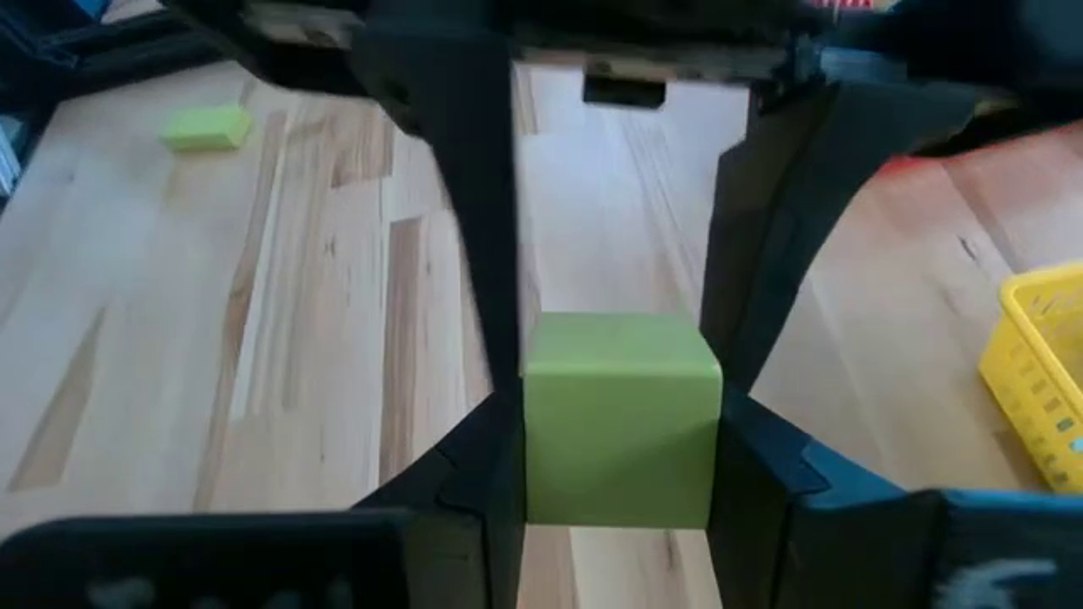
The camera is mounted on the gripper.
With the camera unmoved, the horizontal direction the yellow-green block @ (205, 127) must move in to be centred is right.
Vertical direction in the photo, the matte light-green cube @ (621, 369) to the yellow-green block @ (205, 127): up.
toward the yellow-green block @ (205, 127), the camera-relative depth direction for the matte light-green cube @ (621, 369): farther
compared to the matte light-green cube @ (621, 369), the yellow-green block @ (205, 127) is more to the left in this shot.
